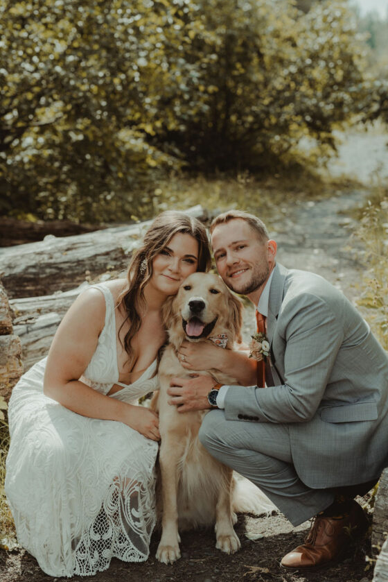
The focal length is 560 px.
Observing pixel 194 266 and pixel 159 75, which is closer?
pixel 194 266

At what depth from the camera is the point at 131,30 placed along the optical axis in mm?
6560

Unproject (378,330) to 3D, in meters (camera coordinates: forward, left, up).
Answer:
(3.77, -1.24, -0.27)

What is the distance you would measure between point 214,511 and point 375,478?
0.91m

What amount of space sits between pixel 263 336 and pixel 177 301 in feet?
1.58

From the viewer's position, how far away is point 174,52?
24.3 ft

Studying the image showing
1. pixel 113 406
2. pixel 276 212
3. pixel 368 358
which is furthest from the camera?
pixel 276 212

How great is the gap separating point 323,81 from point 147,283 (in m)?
9.96

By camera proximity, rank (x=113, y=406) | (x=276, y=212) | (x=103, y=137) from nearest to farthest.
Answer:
(x=113, y=406) < (x=103, y=137) < (x=276, y=212)

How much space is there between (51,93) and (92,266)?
3058mm

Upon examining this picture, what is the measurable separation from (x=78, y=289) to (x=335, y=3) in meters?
10.3

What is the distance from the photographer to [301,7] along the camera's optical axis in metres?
30.6

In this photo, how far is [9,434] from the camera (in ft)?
10.9

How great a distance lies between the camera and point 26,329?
360 cm

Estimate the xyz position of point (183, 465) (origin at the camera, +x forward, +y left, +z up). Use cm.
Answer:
(276, 5, -87)

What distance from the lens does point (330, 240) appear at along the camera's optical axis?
7236mm

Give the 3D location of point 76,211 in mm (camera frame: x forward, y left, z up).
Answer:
(7413, 1541, 1043)

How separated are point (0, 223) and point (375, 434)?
4894mm

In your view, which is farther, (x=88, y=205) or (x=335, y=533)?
(x=88, y=205)

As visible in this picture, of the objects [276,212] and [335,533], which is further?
[276,212]

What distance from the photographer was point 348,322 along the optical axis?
227 centimetres

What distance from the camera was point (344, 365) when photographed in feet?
7.48

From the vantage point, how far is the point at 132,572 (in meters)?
2.50
